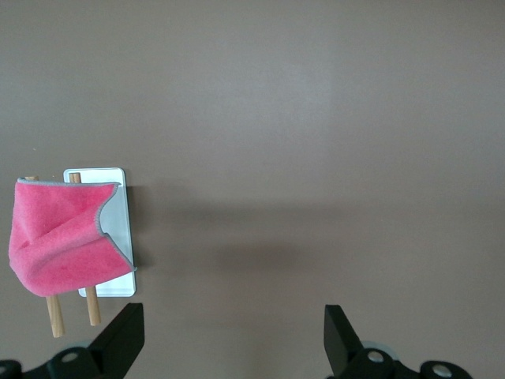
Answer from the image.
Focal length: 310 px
To grasp the towel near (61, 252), the jaws have to slide left.
The forward offset of the towel from the gripper's fingertips along the gripper's axis is 0.260 metres.
